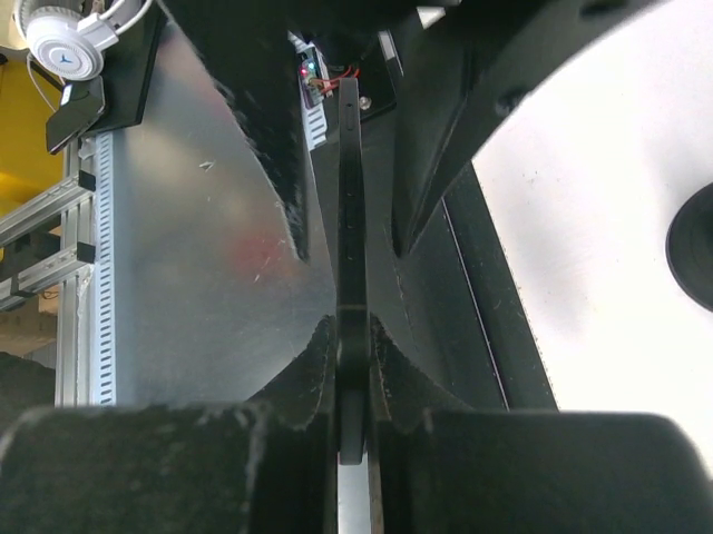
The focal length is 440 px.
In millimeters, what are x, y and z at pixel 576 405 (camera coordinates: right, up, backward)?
(169, -102, -333)

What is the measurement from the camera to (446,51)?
0.371 ft

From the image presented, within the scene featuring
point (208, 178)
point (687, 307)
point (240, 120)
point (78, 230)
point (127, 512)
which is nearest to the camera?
point (127, 512)

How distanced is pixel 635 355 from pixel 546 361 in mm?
63

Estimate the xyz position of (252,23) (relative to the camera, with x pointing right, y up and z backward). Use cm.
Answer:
(-1.9, 4.5, -7.8)

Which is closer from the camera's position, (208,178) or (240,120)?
(240,120)

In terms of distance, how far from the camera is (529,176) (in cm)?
39.0

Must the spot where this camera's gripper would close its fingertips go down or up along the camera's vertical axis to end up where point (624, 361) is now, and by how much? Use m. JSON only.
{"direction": "down", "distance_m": 0.049}

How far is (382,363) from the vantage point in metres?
0.10

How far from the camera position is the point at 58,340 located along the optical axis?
0.63 metres

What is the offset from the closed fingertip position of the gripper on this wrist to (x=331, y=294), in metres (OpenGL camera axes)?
(-0.026, -0.004, -0.298)

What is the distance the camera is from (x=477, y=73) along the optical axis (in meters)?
0.10

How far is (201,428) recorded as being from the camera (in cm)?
3.3

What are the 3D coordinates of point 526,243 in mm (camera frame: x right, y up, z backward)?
(147, 26, -378)

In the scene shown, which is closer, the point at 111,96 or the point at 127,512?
the point at 127,512

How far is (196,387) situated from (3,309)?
46.5 cm

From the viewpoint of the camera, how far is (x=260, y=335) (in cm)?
47.5

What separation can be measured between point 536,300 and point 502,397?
8.5 cm

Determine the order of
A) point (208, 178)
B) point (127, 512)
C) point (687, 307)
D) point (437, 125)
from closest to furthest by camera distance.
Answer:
1. point (127, 512)
2. point (437, 125)
3. point (687, 307)
4. point (208, 178)

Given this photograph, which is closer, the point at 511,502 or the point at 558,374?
the point at 511,502

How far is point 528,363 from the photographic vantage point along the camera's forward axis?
0.35m

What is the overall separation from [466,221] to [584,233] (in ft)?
0.33

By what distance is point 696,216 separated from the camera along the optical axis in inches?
12.57

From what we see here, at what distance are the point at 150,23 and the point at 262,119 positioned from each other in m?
0.77

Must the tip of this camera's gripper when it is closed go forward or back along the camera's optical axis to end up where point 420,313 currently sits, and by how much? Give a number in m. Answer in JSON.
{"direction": "forward", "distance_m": 0.252}

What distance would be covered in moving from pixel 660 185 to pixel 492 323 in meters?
0.17

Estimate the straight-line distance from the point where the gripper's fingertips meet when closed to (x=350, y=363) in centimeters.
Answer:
5.1
